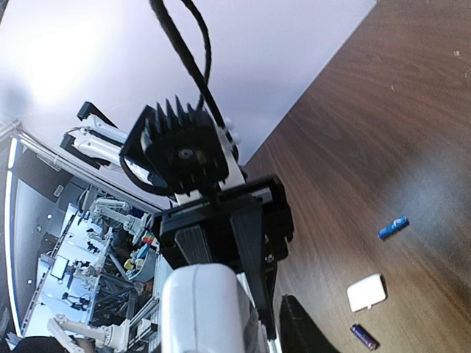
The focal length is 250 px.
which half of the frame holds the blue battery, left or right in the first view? right
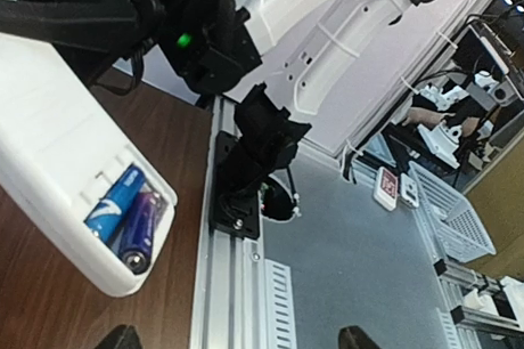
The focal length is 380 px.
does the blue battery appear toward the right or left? left
